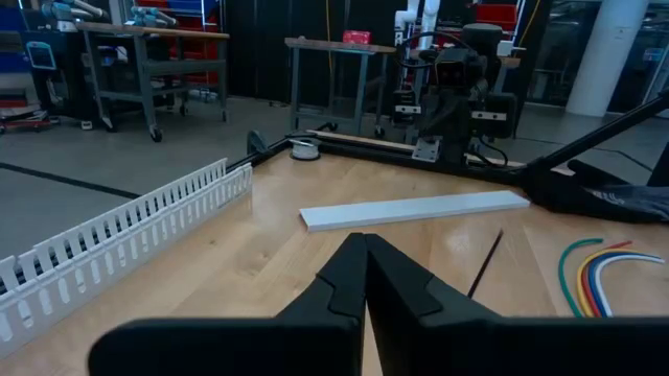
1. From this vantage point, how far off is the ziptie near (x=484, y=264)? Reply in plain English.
It's roughly 40.8 centimetres from the lens.
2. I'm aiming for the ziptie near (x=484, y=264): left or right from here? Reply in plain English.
Confirmed: right.
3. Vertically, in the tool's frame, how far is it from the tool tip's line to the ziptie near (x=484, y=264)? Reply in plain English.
Around 16.8 centimetres down, I think.
